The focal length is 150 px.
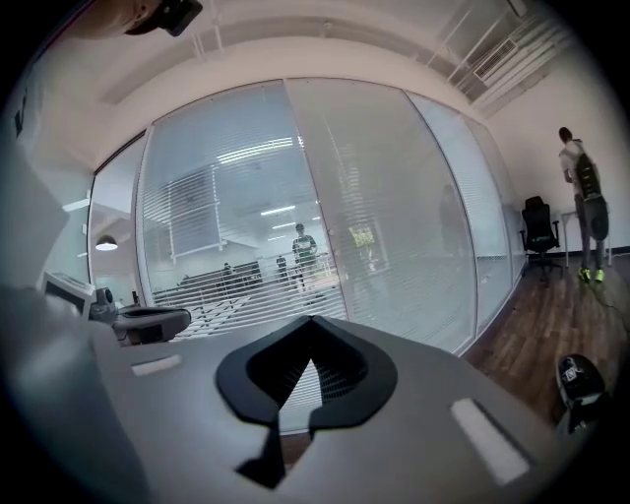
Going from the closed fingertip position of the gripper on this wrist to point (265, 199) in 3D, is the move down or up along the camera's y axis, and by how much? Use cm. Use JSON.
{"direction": "up", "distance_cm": 27.5}

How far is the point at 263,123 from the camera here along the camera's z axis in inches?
23.87

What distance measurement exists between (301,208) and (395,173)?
0.527m

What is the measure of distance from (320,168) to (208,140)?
0.626 m

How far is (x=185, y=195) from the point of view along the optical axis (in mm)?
554

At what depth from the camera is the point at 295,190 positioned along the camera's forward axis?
2.011 ft

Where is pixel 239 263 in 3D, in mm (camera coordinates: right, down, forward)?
(-313, 50, 577)

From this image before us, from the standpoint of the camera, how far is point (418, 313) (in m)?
0.657

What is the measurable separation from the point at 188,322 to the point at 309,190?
1.993 ft

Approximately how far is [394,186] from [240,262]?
0.806 meters

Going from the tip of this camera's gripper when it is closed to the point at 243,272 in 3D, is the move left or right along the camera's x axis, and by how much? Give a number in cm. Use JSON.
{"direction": "left", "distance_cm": 28.9}

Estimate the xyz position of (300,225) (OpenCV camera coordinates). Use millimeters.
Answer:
(-60, -105, 610)

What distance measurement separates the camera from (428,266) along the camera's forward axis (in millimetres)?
672

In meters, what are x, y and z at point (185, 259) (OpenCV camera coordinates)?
(-0.586, 0.037, 0.547)

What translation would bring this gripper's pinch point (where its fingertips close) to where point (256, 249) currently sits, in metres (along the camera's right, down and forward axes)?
(-0.234, -0.060, 0.481)

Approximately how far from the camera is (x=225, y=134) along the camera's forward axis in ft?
1.915

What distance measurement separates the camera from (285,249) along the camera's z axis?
0.601m

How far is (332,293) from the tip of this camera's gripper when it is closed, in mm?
526

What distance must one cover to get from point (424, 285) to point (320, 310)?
0.561m

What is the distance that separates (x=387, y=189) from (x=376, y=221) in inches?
7.33

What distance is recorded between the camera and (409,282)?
2.150ft

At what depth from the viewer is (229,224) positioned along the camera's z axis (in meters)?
0.578
